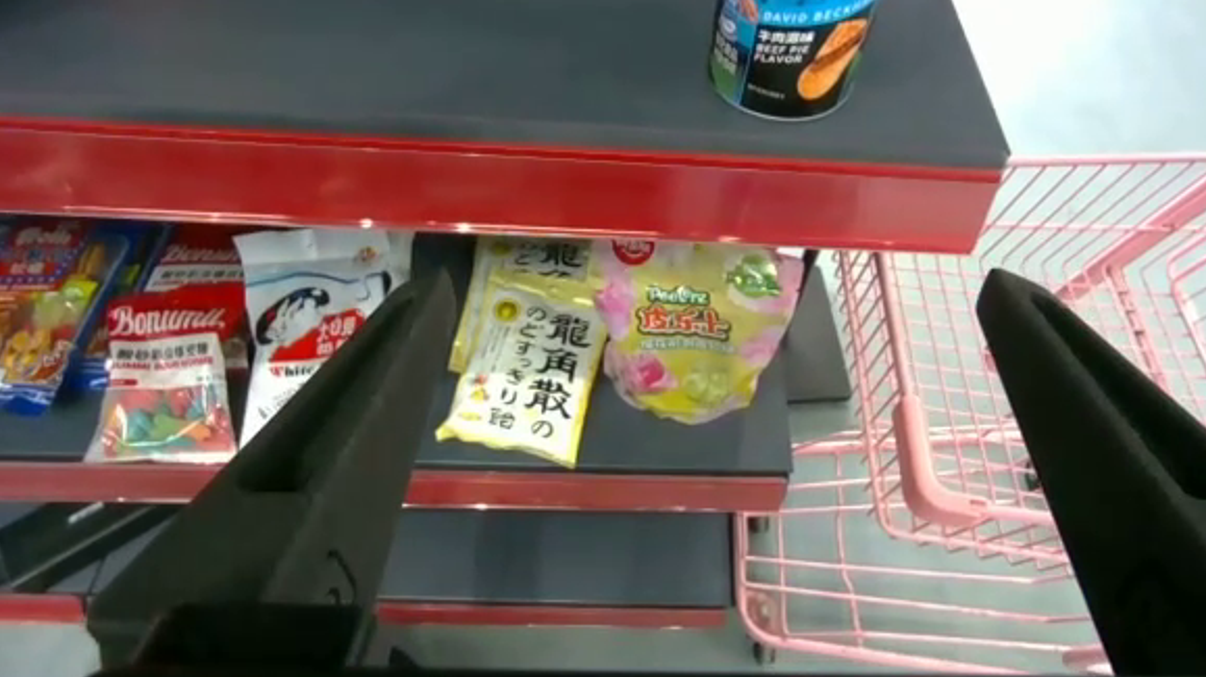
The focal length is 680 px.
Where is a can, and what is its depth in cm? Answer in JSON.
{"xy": [794, 13], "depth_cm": 25.3}
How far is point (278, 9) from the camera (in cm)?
31.6
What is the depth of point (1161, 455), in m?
0.087
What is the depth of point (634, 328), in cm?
59.5
